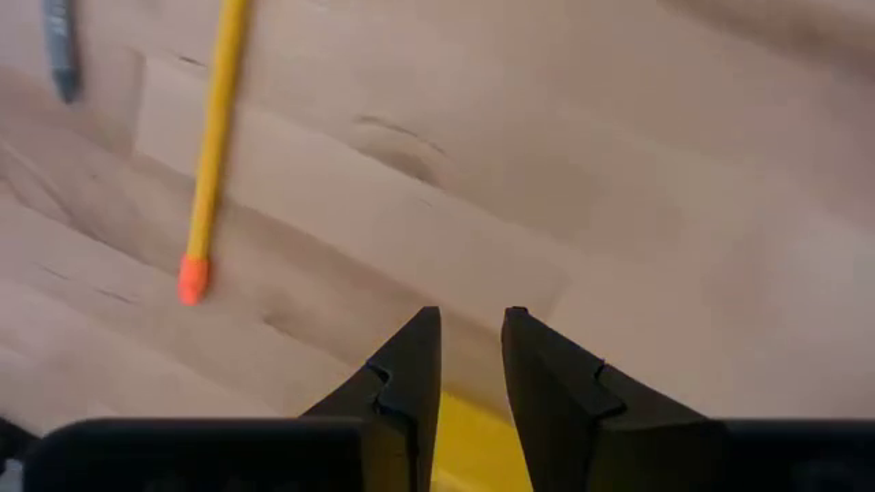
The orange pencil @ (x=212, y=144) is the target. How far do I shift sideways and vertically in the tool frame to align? left by 9.9 centimeters and up by 3.3 centimeters
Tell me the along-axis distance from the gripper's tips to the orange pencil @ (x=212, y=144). 8.4 centimeters
